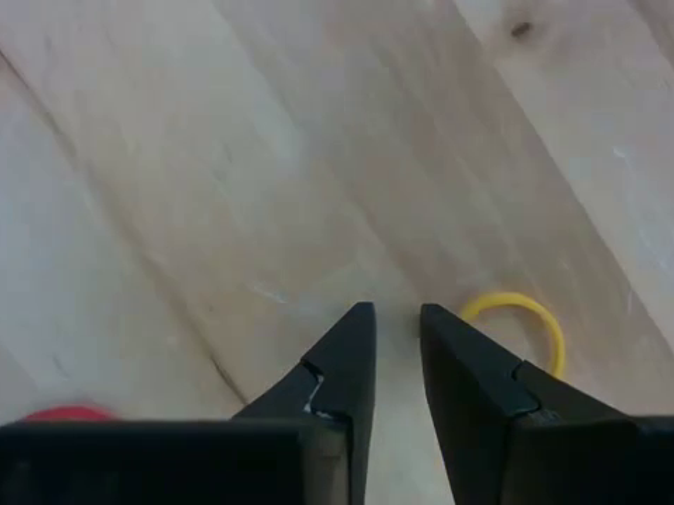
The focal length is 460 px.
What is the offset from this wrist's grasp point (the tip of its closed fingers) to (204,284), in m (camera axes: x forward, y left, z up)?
(0.002, 0.048, 0.010)

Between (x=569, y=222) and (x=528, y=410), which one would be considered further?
(x=569, y=222)

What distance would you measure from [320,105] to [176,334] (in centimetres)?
6.4

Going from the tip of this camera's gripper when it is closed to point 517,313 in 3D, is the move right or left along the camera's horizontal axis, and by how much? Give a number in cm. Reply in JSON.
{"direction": "right", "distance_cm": 2.6}

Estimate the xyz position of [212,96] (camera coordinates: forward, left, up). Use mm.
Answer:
(103, 28, 35)

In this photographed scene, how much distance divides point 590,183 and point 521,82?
0.091 feet

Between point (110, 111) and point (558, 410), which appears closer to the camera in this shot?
point (558, 410)

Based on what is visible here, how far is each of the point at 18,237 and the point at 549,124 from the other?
0.412 ft

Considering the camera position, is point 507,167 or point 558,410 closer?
point 558,410

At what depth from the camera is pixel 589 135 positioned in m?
0.099

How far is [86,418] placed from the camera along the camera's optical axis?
117 mm

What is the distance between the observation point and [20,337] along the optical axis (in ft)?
0.378

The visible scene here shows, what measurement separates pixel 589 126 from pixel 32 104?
0.411ft

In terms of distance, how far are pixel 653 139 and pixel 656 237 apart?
0.074ft

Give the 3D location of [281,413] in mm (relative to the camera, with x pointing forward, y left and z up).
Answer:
(59, 7, -20)

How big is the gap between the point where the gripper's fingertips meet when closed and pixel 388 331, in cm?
0.5

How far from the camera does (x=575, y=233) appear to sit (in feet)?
0.335

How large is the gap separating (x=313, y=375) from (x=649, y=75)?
96 millimetres

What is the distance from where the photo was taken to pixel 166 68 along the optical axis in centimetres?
10.3

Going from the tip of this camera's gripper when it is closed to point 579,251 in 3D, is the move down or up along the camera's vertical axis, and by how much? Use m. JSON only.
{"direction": "up", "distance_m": 0.018}

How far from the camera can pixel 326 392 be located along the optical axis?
0.064 meters

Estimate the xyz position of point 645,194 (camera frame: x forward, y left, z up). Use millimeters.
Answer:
(100, -70, 13)

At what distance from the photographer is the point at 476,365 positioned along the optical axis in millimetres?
74

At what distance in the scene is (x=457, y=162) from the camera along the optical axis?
10.2 cm

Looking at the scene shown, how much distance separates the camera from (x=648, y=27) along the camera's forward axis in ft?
0.310
